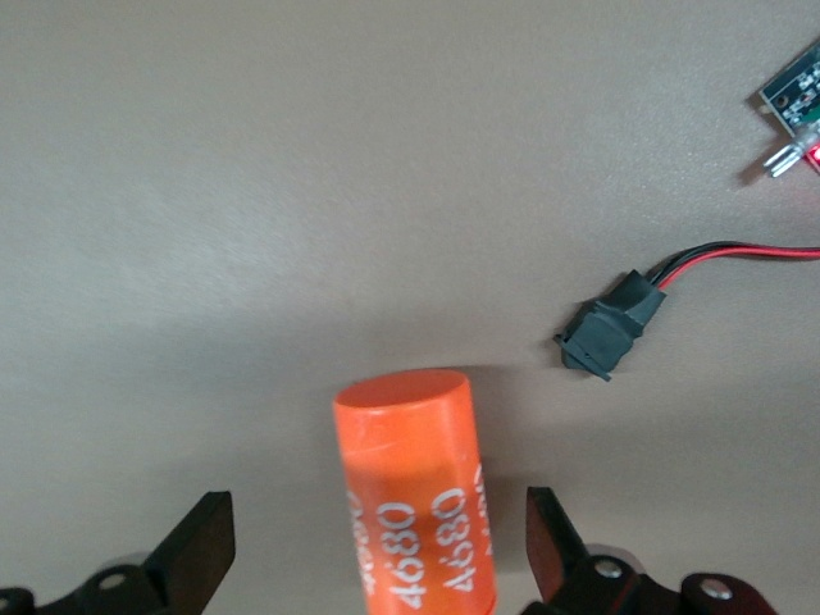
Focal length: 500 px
1. For alignment with the small circuit board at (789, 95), would you move the gripper left or right?
For the small circuit board, it's right.
2. How far is the orange numbered cylinder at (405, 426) displaced sideways from the gripper fingers? Give it in m.
It's 0.008 m right.
3. Homework: given the wrist camera view, must the robot's hand move up or down to point directly at the orange numbered cylinder?
It's up.
4. vertical gripper-frame offset to the small circuit board? Give it in m.
Approximately 0.131 m up.
